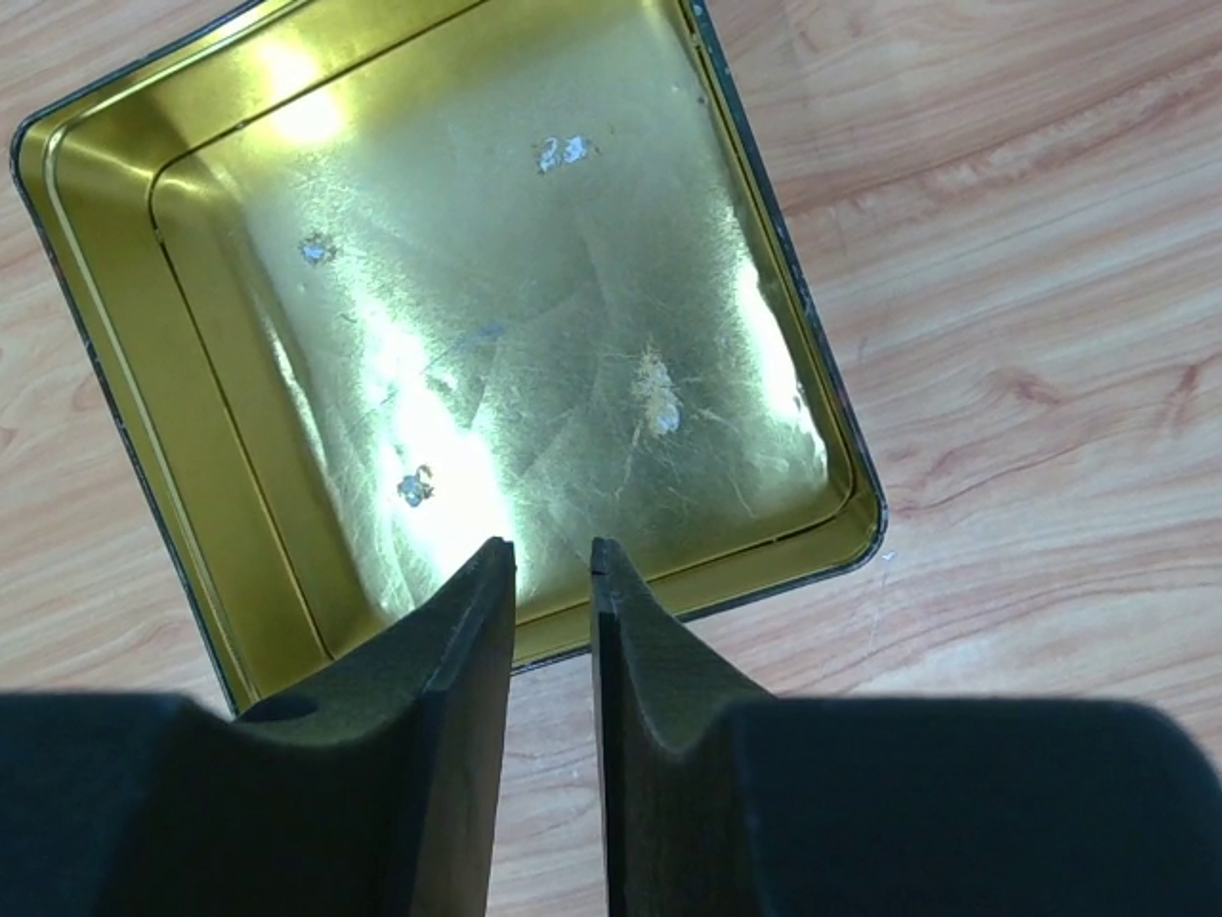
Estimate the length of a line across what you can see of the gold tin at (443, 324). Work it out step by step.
Real size ≈ 17.7 cm
Edges: (127, 440), (774, 204)
Size in the image = sqrt((774 - 127)^2 + (440 - 204)^2) = 689 px
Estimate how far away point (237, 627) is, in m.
0.218
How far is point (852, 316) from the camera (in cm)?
22.4
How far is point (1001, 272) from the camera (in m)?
0.216
